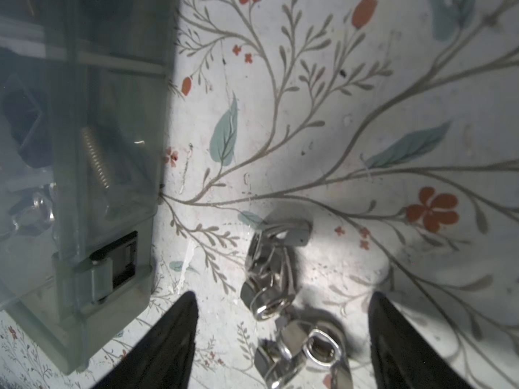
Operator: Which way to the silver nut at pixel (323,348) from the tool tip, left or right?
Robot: Should be right.
